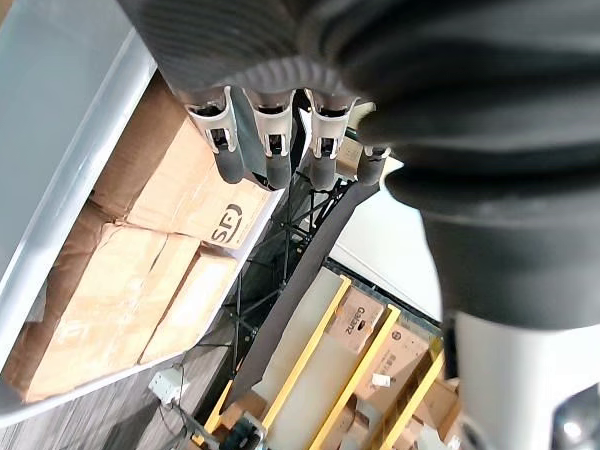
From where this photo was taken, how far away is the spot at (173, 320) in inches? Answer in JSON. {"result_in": 19.6}
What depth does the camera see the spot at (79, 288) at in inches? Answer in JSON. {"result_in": 12.2}
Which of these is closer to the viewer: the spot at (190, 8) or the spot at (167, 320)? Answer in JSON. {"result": "spot at (190, 8)"}
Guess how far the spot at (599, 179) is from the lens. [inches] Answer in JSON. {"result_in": 1.8}
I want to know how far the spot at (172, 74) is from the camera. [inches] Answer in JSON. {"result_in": 3.3}
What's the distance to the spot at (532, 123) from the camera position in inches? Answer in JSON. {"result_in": 1.8}
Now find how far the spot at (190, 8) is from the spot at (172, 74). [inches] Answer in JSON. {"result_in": 1.0}
